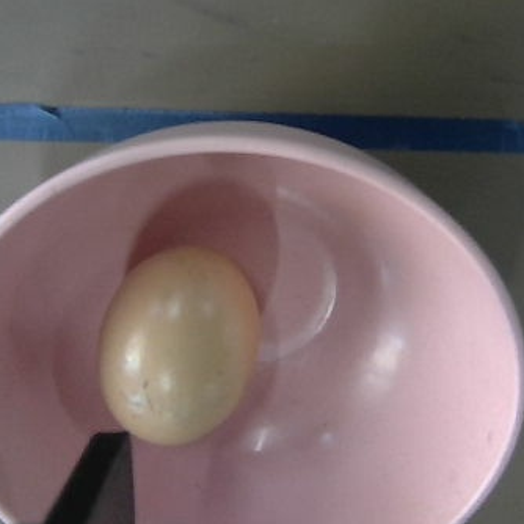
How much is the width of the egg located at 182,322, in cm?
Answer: 4.2 cm.
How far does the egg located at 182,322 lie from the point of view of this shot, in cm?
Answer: 18.5 cm.
